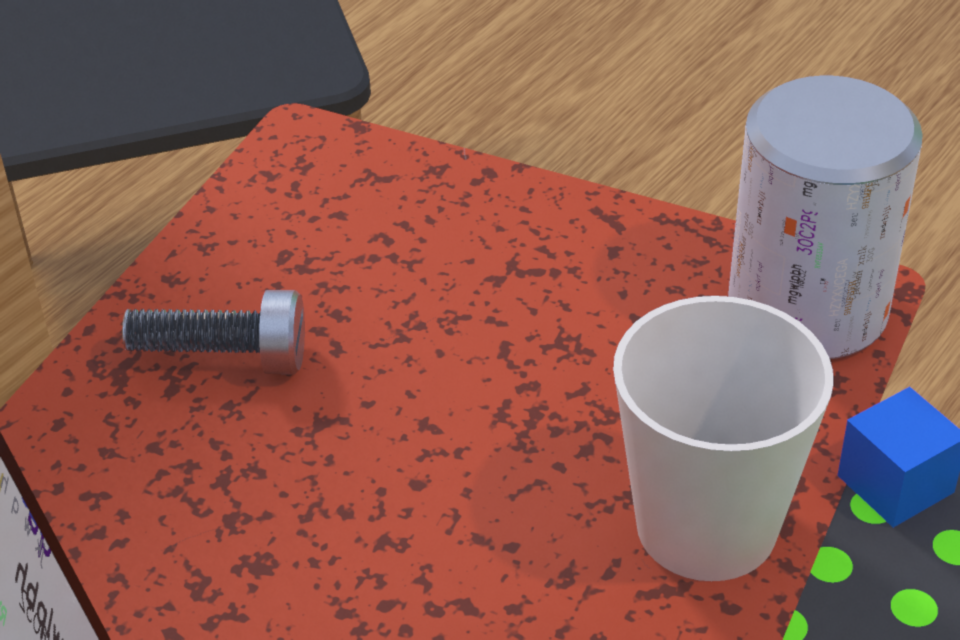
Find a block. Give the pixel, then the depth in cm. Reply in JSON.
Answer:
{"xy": [900, 456], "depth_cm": 69.9}

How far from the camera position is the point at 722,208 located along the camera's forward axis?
7.622 feet

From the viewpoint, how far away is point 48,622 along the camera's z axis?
0.588m

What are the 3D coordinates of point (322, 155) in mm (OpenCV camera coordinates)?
(-82, -86, 907)

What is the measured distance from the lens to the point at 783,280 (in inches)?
29.83

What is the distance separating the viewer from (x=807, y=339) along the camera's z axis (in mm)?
669

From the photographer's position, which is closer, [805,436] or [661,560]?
[805,436]

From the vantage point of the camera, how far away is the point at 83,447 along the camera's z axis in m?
0.760

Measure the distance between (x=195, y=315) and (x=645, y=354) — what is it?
0.215 m

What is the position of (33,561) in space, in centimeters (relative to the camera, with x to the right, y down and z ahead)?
(-15.0, 8.1, 58.2)

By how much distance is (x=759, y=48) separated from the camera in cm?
259.0

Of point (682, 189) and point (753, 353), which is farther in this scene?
point (682, 189)

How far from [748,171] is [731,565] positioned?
17.1cm

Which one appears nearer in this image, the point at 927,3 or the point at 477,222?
the point at 477,222

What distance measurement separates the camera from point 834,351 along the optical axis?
0.780m

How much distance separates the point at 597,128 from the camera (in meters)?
2.457

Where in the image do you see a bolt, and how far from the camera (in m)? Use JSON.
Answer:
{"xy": [226, 331], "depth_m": 0.776}

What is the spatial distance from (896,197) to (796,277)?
55mm

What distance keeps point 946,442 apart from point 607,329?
0.562 ft
